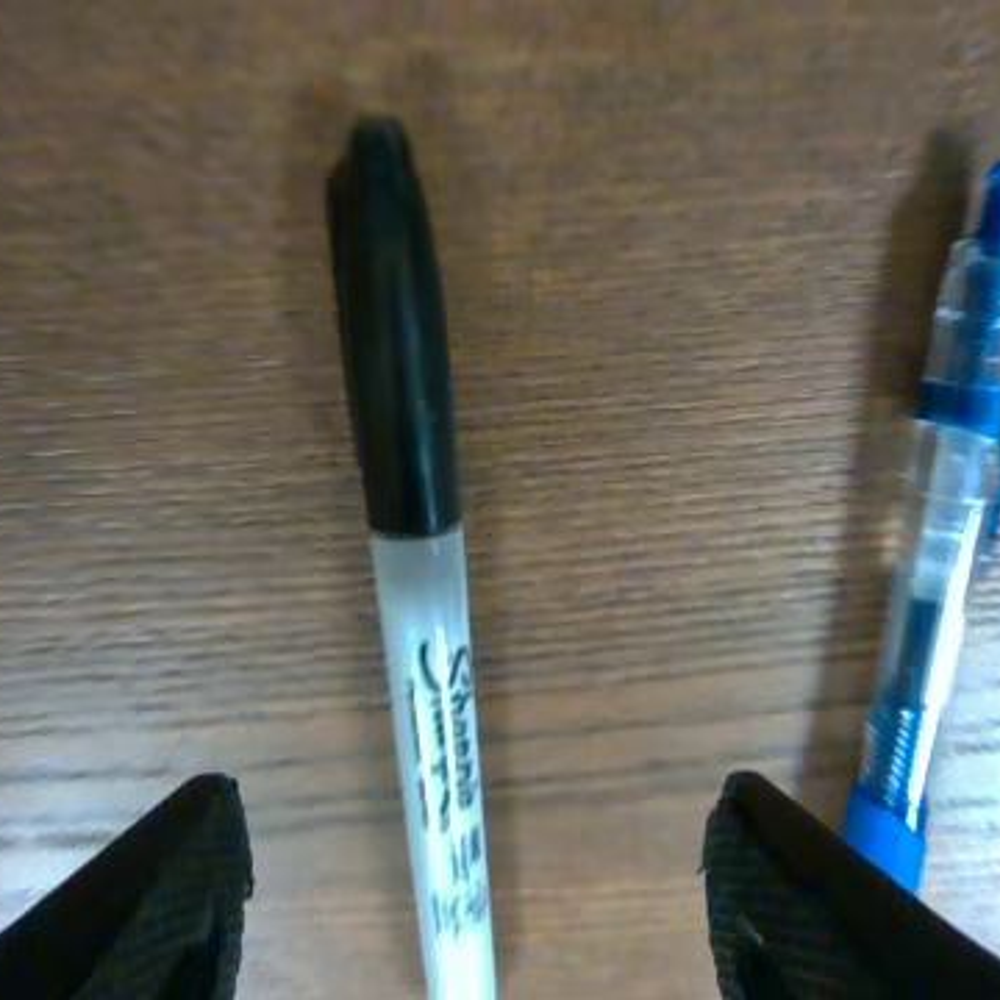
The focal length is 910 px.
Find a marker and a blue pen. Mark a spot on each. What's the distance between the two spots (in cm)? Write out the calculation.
Marker: pixel (384, 254), depth: about 11.1 cm
Blue pen: pixel (995, 323), depth: about 11.4 cm
Difference in the image plane: about 7.8 cm
Depth difference = 11.4 - 11.1 = 0.3 cm
Total distance = sqrt(difference in the image plane^2 + depth difference^2) = sqrt(7.8^2 + 0.3^2) = 7.8 cm
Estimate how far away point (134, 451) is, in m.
0.126
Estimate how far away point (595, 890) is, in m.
0.144
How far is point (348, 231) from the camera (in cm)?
11.1
